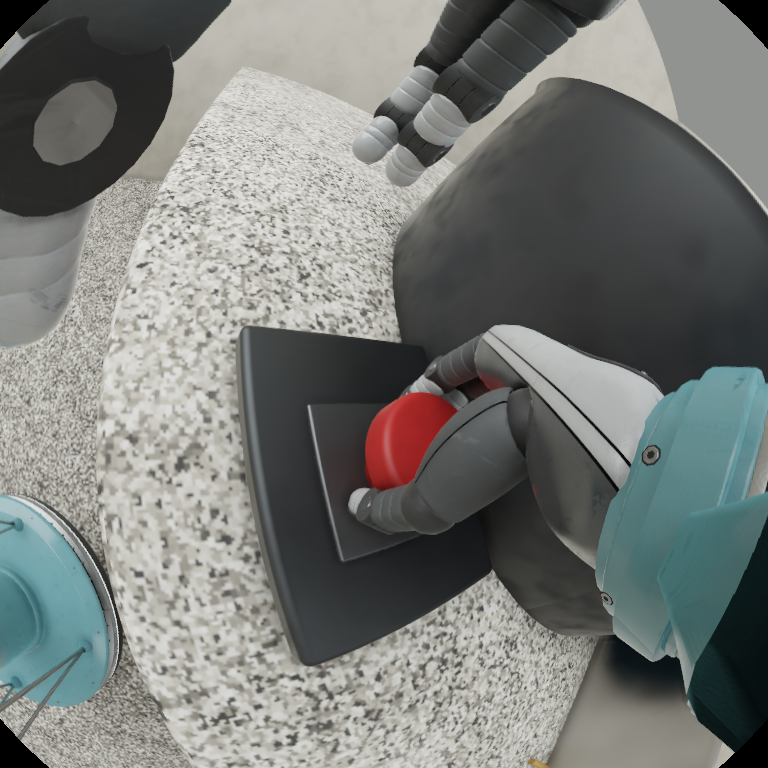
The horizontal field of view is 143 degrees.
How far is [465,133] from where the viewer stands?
1222 millimetres

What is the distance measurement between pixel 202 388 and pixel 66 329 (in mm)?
1014

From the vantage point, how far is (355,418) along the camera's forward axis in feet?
0.602

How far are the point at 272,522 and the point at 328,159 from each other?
0.493 meters

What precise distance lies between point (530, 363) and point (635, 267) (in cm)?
12.0

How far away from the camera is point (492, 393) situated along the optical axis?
0.286 ft

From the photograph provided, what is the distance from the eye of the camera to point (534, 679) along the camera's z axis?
0.191m

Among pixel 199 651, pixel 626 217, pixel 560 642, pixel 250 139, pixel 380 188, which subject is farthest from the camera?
pixel 380 188

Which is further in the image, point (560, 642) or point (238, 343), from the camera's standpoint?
point (560, 642)

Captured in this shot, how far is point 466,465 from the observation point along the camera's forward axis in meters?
0.083

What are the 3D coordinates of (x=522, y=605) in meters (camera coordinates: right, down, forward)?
(0.136, 0.218, 0.225)

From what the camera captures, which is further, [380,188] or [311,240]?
[380,188]

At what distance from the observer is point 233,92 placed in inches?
13.82

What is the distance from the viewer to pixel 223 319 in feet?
0.619

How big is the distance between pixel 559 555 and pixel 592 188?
259 mm

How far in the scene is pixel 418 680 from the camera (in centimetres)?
14.5

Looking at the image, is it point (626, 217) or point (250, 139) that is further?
point (250, 139)

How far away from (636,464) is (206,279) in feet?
0.820

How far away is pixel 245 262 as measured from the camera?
0.718ft

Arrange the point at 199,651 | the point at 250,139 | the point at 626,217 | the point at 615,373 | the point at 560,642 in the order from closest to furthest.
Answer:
1. the point at 615,373
2. the point at 199,651
3. the point at 626,217
4. the point at 560,642
5. the point at 250,139

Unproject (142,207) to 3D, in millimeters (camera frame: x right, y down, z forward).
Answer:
(-1070, -782, 901)

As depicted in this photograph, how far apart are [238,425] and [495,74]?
19.7 centimetres

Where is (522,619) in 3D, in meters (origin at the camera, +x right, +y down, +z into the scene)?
(0.138, 0.235, 0.221)
